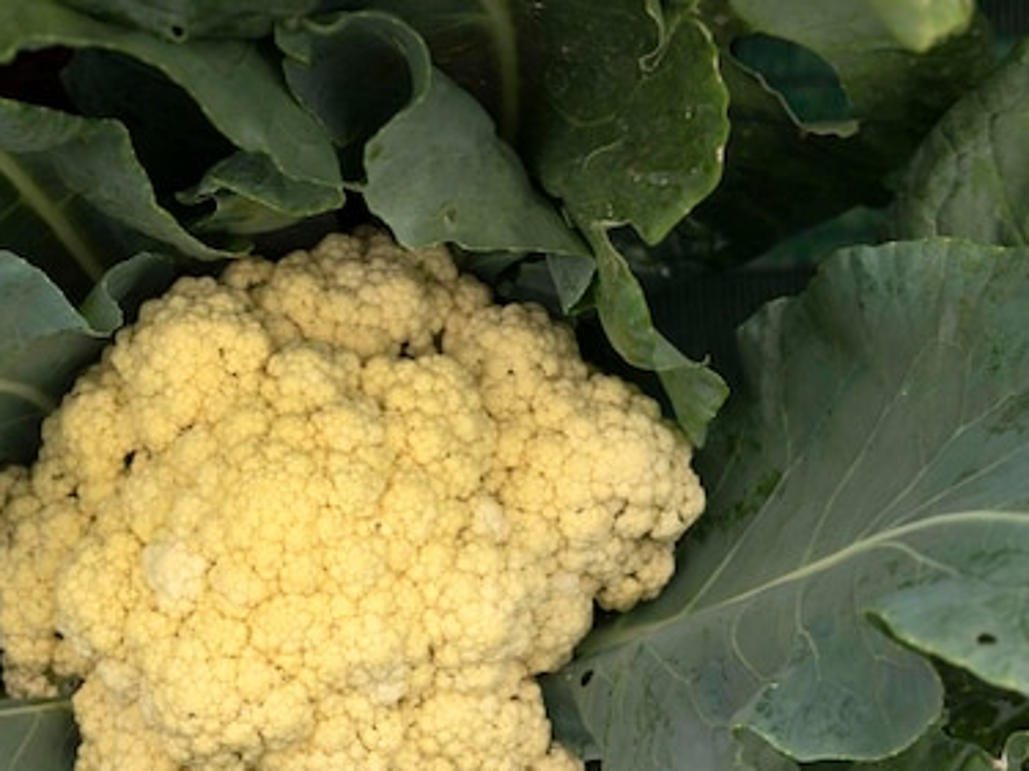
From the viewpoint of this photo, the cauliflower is seventy-six centimetres away.
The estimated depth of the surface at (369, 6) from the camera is seventy-four centimetres.
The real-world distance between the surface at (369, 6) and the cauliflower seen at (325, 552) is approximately fourteen centimetres.
